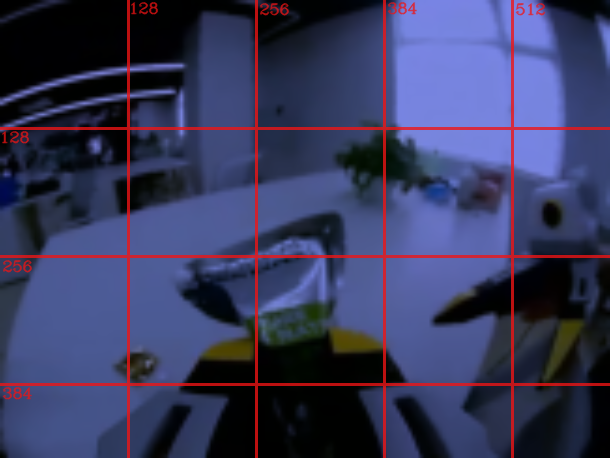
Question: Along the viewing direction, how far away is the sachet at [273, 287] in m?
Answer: 0.10m

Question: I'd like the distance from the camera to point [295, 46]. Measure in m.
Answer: 2.77m

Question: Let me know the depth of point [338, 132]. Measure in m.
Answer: 2.78m

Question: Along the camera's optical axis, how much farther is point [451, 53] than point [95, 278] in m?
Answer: 1.16m

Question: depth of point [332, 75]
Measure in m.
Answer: 2.57m

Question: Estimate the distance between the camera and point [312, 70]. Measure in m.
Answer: 2.72m

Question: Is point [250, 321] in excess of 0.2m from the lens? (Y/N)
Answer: N

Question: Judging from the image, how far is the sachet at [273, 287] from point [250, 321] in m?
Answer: 0.02m

